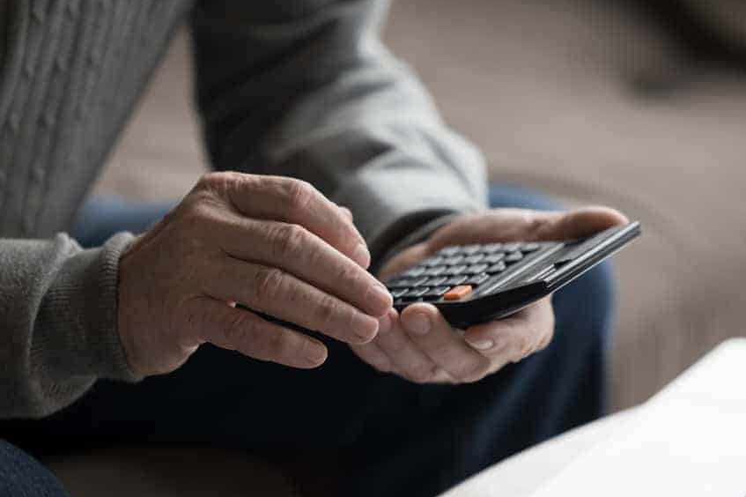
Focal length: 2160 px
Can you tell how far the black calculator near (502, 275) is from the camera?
approximately 1.094 metres

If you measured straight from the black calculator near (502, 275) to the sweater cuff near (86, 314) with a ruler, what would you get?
approximately 0.209 metres

